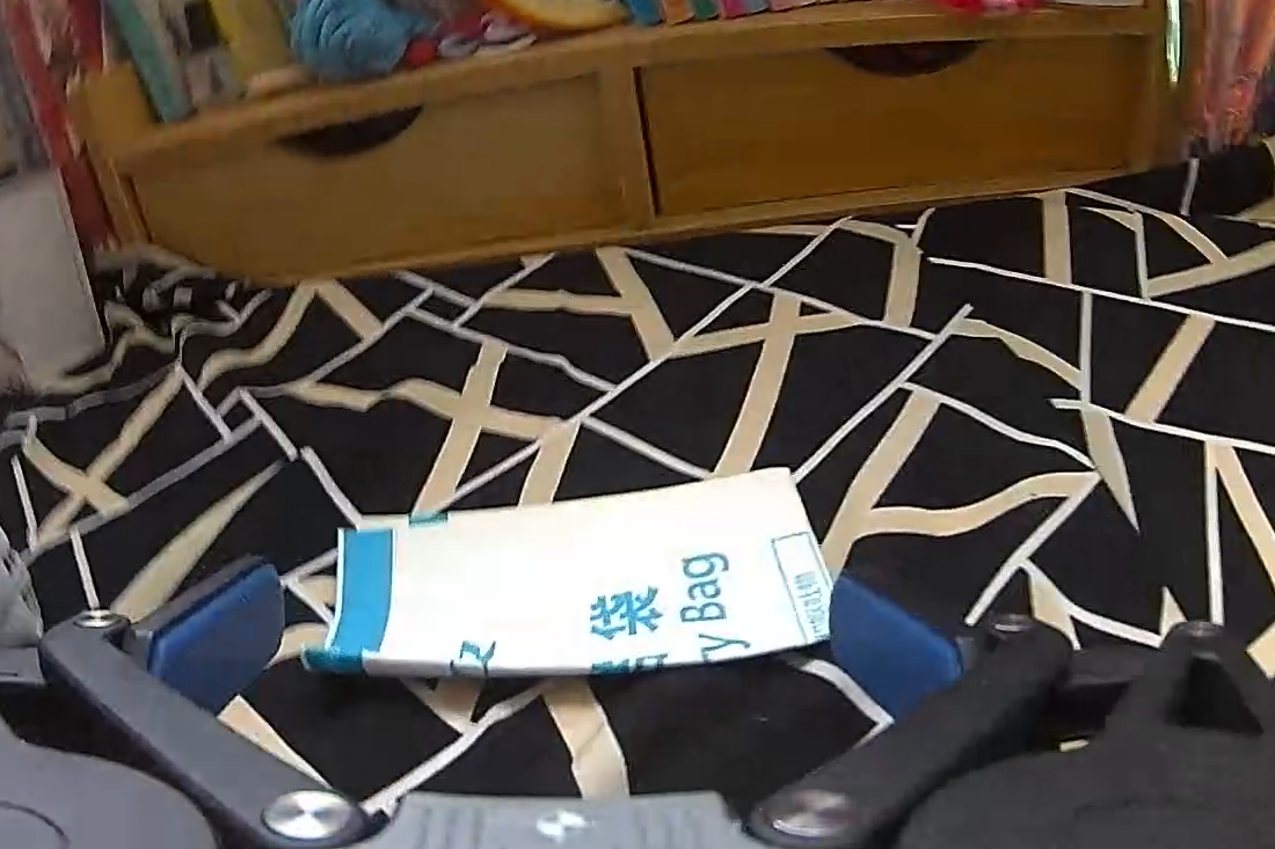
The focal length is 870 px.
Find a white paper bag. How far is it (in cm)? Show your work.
Location: (574, 583)
Edge pixels: (338, 616), (820, 555)
Size in the image = sqrt((820 - 338)^2 + (616 - 555)^2) = 486 px
Physical size: about 11.3 cm
Depth = focal length * physical size / size in the image = 870 * 11.3 / 486 = 20.2 cm
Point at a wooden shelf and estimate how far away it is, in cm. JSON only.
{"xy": [633, 131], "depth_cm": 34.4}
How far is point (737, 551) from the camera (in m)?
0.193
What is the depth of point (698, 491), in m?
0.214
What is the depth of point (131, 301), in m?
0.380
